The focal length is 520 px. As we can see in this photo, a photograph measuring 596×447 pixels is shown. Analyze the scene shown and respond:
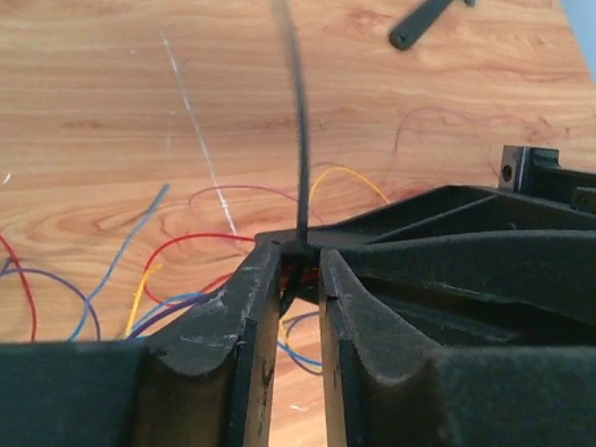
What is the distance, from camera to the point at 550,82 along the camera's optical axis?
61.0 cm

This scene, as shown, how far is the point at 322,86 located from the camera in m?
0.438

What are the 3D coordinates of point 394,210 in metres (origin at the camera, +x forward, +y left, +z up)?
(0.183, -0.034, 0.005)

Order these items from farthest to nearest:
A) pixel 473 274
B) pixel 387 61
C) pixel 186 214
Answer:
pixel 387 61, pixel 186 214, pixel 473 274

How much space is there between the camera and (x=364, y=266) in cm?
14.8

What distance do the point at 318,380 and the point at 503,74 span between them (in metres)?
0.409

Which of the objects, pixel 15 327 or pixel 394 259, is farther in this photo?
pixel 15 327

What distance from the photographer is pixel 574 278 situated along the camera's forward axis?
114 mm

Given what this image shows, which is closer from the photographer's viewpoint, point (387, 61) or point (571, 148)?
point (387, 61)

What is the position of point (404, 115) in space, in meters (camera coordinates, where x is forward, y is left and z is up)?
(0.476, -0.099, 0.101)

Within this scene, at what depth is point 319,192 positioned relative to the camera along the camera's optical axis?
0.406m

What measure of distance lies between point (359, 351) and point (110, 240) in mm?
274

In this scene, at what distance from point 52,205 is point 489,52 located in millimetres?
484

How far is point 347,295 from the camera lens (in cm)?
10.5

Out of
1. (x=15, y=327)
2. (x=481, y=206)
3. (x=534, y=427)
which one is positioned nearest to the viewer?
(x=534, y=427)

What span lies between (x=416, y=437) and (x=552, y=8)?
2.535 ft

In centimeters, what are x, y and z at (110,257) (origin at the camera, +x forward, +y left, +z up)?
(31.8, 11.5, -2.0)

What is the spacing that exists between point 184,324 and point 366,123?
383 millimetres

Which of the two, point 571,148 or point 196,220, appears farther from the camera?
point 571,148

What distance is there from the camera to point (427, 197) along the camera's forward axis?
0.614 ft

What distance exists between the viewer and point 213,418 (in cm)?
5.4

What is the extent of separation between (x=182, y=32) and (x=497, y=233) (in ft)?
1.080

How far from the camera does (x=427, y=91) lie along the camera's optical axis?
1.640ft
